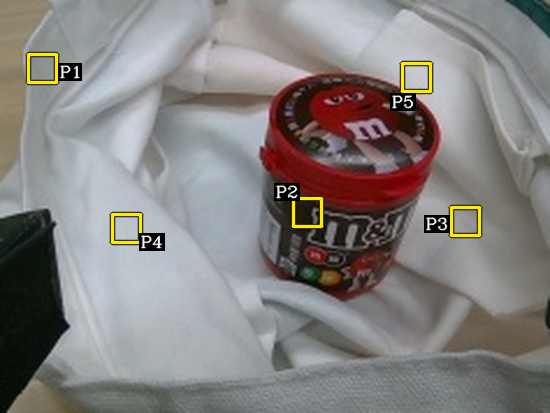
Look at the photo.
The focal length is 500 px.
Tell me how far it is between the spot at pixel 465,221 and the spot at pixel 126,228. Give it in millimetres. about 165 millimetres
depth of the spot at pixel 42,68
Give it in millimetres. about 210 millimetres
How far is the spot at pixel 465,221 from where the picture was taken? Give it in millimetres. about 252 millimetres
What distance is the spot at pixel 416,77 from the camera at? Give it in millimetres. about 274 millimetres
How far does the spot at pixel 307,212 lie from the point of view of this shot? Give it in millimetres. about 186 millimetres
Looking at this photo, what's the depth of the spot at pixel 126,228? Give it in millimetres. about 183 millimetres
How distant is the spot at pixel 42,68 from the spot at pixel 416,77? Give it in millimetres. about 184 millimetres
